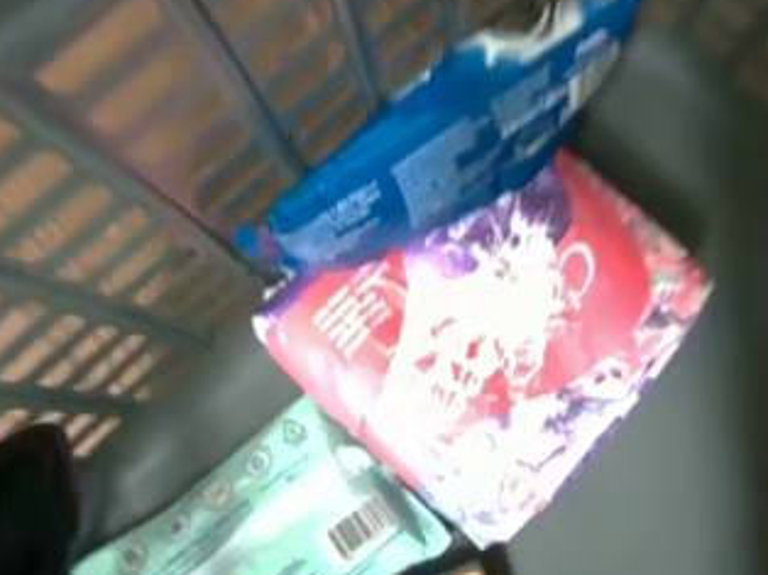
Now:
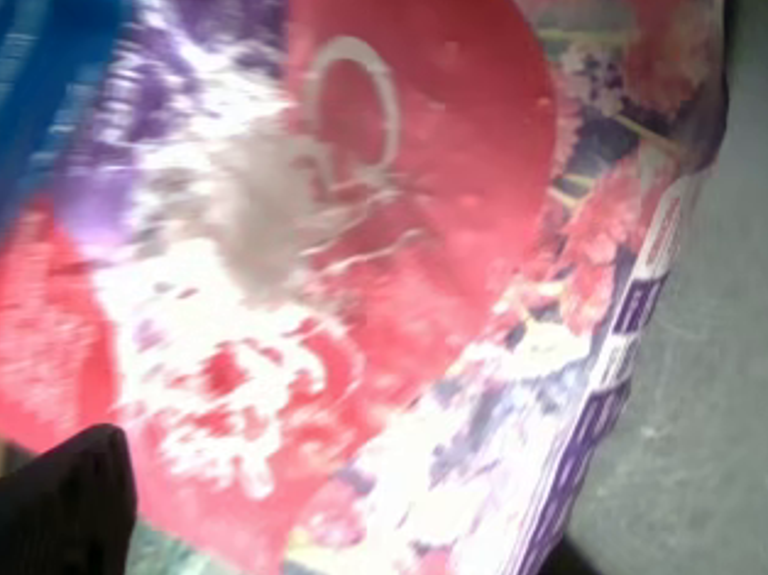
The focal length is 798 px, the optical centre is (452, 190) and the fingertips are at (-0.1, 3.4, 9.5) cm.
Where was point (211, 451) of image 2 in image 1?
[441, 385]
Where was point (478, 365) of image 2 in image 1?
[580, 386]
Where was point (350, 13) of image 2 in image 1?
[588, 236]
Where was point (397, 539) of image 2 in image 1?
[511, 455]
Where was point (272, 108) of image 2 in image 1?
[549, 255]
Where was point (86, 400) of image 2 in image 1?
[370, 341]
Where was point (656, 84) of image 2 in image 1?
[682, 307]
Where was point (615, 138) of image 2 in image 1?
[661, 320]
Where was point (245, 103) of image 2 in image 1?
[542, 248]
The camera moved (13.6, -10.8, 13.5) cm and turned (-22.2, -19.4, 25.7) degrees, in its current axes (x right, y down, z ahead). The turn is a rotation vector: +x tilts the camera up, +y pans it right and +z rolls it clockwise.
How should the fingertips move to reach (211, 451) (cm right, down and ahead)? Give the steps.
Same point in image 1: (441, 385)
Lens distortion: small
Without the rotation = (441, 385) rotated by (22.2, 19.4, -25.7) degrees = (734, 2)
Disparity in x = 734 - 211 = 523 px
Pixels from centre = 734 - 452 = 282 px
Depth = (focal length * move right - pixels from centre * move ahead) / disparity = (798 * 13.6 - 282 * 13.5) / 523 = (10852.8 - 3807) / 523 = 7045.8 / 523 = 13.5 cm
Right of the camera = (x - centre x) * depth / focal length = (211 - 452) * 13.5 / 798 = -4.1 cm
Down from the camera = (y - centre y) * depth / focal length = (451 - 190) * 13.5 / 798 = 4.4 cm
From the fingertips = (right, down, depth) - fingertips = (-4.1, 4.4, 13.5) - (-0.1, 3.4, 9.5) = (-4.0, 1.0, 4.0) cm
Between the fingers? no
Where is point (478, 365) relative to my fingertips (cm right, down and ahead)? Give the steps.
Same point in image 1: (580, 386)
Lens distortion: small
Without the rotation = (580, 386) rotated by (22.2, 19.4, -25.7) degrees = (890, -67)
Disparity in y = -67 - 365 = -432 px
Pixels from centre = -67 - 190 = -257 px
Depth = (focal length * move down - pixels from centre * move ahead) / disparity = (798 * (-10.8) - (-257) * 13.5) / (-432) = (-8618.4 - (-3469.5)) / (-432) = -5148.9 / (-432) = 11.9 cm
Right of the camera = (x - centre x) * depth / focal length = (478 - 452) * 11.9 / 798 = 0.4 cm
Down from the camera = (y - centre y) * depth / focal length = (365 - 190) * 11.9 / 798 = 2.6 cm
From the fingertips = (right, down, depth) - fingertips = (0.4, 2.6, 11.9) - (-0.1, 3.4, 9.5) = (0.5, -0.8, 2.4) cm
Between the fingers? no
